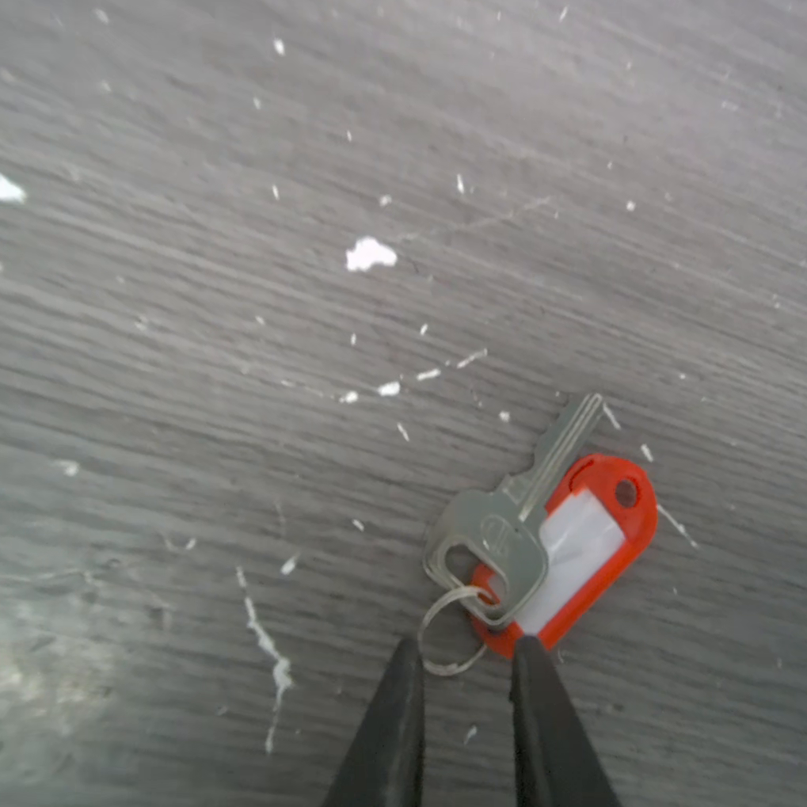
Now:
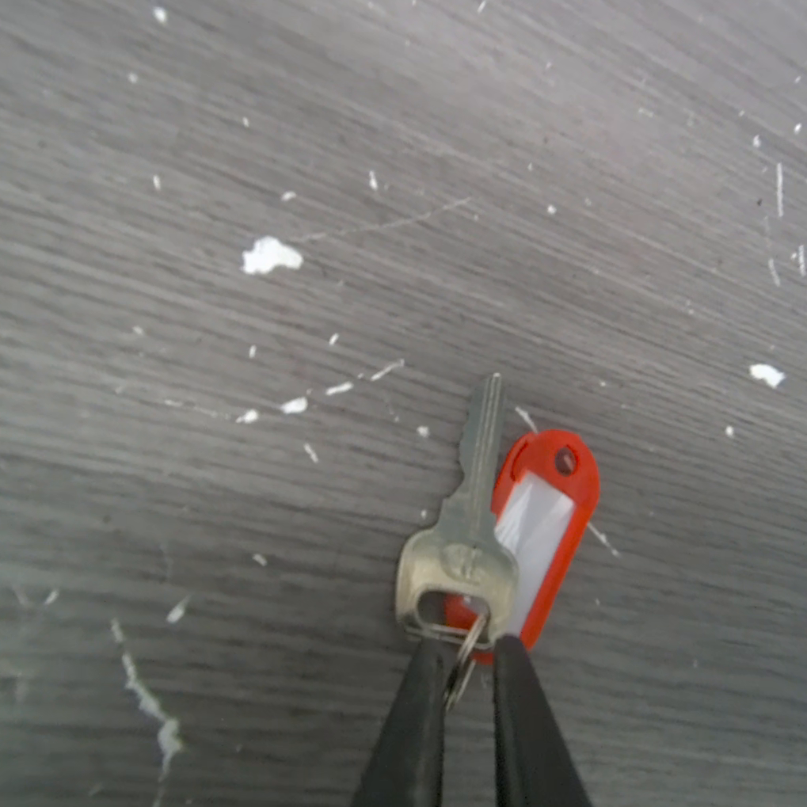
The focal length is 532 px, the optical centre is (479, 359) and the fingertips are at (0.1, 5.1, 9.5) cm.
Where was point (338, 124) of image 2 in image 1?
[429, 134]
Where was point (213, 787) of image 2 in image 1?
[317, 722]
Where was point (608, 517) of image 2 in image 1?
[686, 508]
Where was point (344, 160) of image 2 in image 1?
[434, 166]
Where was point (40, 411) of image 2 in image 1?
[183, 387]
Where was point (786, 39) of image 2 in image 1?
out of view
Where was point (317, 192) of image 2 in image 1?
[410, 196]
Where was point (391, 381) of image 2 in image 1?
[475, 369]
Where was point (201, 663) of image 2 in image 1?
[308, 612]
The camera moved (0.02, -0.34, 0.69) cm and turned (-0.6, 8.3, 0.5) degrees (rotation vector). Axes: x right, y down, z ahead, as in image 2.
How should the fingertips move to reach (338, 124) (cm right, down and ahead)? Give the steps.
In image 1: (429, 134)
Lens distortion: small
Without the rotation = (429, 134) rotated by (0.6, -8.3, -0.5) degrees = (347, 122)
Disparity in x = 347 − 338 = 9 px, too small to triangulate
Depth by eye ≈ 11.3 cm
Right of the camera ≈ -3.0 cm
Down from the camera ≈ -4.7 cm
Offset = (right, down, depth) − fingertips = (-3.0, -4.7, 11.3) − (0.1, 5.1, 9.5) = (-3.1, -9.8, 1.8) cm
Would the fingertips close on that exact spot? no
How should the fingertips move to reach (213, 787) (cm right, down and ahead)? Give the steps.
In image 1: (317, 722)
Lens distortion: small
Without the rotation = (317, 722) rotated by (0.6, -8.3, -0.5) degrees = (233, 736)
Disparity in y = 736 − 787 = -51 px
Pixels from centre = 736 − 359 = 377 px
Depth = (focal length × move down − pixels from centre × move ahead) ÷ disparity = (532 × (-0.34) − 377 × 0.69) ÷ (-51) = (-180.88 − 260.13) ÷ (-51) = -441.01 ÷ (-51) = 8.6 cm
Right of the camera ≈ -4.3 cm
Down from the camera ≈ 6.5 cm
Offset = (right, down, depth) − fingertips = (-4.3, 6.5, 8.6) − (0.1, 5.1, 9.5) = (-4.4, 1.4, -0.9) cm
Would the fingertips close on that exact spot? maybe
